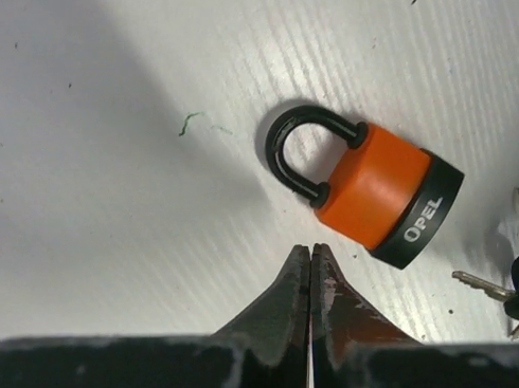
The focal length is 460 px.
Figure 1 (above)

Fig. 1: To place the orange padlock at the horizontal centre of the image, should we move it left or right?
left
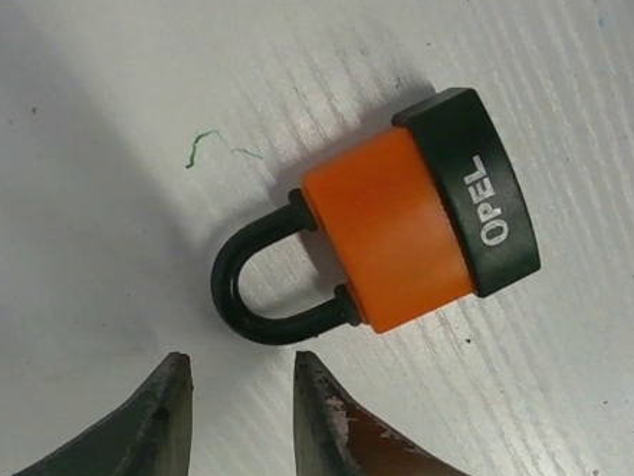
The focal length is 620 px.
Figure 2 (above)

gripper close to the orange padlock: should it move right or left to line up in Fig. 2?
right
